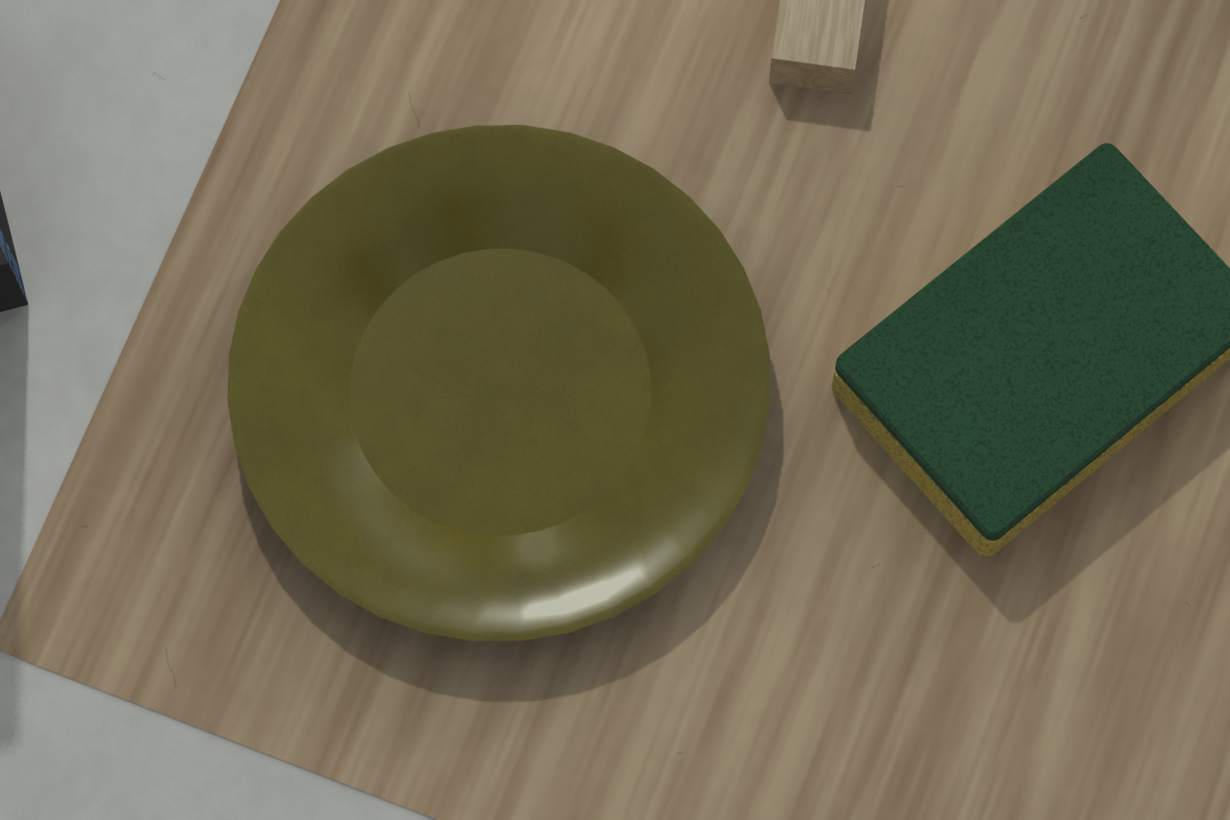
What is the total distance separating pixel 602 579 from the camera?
3.364ft

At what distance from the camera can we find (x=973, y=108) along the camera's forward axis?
108.3 centimetres

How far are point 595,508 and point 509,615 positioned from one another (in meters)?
0.043

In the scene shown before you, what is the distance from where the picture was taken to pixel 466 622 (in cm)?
101.9

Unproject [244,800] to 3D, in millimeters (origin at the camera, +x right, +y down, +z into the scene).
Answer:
(-105, 111, 1021)

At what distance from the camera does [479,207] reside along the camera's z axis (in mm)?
1063

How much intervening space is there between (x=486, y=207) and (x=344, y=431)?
0.260ft

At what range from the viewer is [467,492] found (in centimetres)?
104.3

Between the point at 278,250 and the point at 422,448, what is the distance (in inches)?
2.84

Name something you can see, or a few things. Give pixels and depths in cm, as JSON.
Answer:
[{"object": "sponge", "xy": [1042, 349], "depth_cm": 103.4}]

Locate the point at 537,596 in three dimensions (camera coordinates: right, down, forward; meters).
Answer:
(-0.022, 0.053, 1.024)

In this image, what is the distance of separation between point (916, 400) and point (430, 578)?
0.486 feet

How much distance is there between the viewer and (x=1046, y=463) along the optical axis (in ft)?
3.360

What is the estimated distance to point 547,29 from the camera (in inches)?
42.94

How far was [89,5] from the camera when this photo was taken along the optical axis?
1094 millimetres
